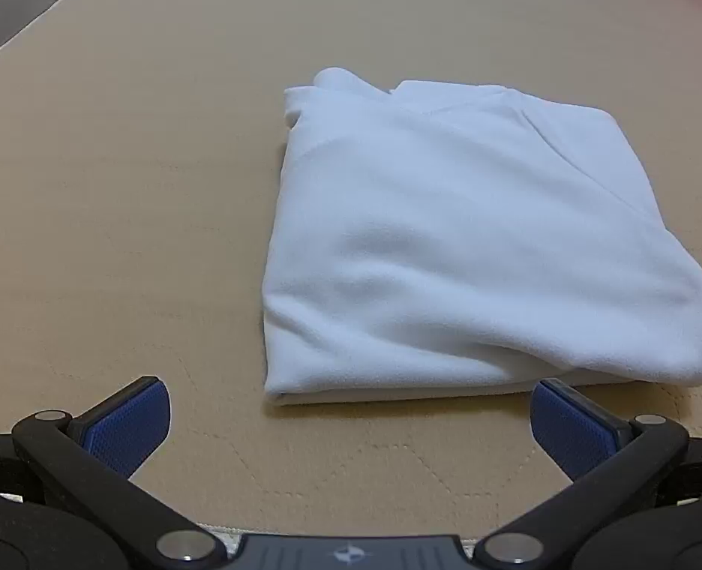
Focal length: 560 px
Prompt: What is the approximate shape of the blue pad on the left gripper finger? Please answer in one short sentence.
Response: The blue pad is roughly rectangular with rounded corners.

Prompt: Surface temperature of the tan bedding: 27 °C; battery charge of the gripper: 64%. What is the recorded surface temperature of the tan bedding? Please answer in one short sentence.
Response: The recorded surface temperature of the tan bedding is 27 °C.

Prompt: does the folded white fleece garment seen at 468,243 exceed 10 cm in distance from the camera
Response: yes

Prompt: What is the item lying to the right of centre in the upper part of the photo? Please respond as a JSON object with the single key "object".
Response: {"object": "folded white cloth or garment"}

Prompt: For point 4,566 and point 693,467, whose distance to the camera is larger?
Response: point 693,467

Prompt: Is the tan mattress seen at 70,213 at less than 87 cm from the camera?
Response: yes

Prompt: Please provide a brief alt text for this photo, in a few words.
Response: Robot gripper facing folded white fabric

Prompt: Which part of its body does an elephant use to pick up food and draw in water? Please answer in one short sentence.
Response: An elephant uses its trunk to pick up food and draw in water.

